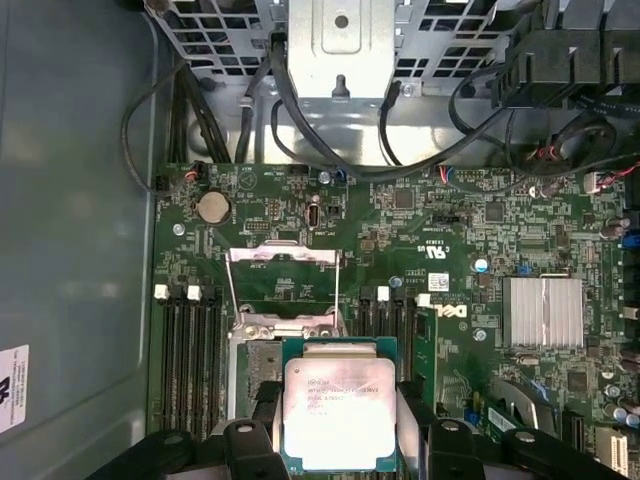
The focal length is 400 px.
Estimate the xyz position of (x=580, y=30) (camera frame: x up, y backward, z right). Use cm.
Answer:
(10.0, -18.3, 12.3)

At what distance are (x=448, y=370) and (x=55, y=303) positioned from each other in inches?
8.57

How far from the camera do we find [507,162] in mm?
267

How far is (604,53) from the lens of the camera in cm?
18.4

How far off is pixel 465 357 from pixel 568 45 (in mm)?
178

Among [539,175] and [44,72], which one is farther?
[539,175]

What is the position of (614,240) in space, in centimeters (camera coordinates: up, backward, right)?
(0.3, -25.1, 19.0)

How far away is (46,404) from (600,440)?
301 mm

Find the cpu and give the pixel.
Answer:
[337, 412]

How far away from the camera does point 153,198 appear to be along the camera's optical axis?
0.848ft

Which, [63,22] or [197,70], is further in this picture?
[197,70]

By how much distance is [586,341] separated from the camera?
9.73 inches

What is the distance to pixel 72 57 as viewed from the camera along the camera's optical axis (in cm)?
17.5

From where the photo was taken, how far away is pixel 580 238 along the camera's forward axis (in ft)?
0.825

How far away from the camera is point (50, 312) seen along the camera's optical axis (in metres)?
0.166

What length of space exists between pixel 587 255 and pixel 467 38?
15.4 centimetres

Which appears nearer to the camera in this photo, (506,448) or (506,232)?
(506,448)

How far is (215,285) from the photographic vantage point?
0.838ft
